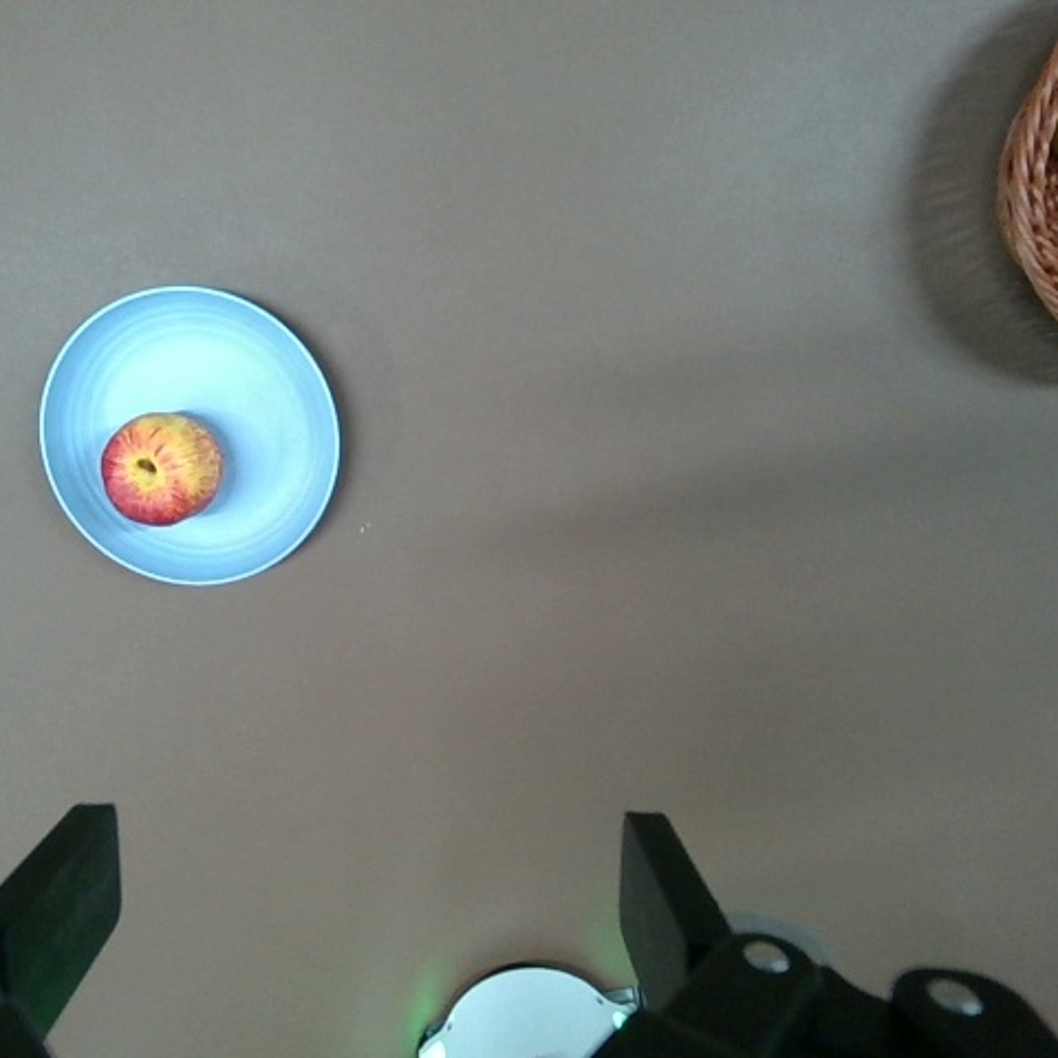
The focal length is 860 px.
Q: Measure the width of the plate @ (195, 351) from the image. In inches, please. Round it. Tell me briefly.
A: Width-wise, the plate @ (195, 351) comes in at 8 in.
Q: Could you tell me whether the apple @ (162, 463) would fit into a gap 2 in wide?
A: nope
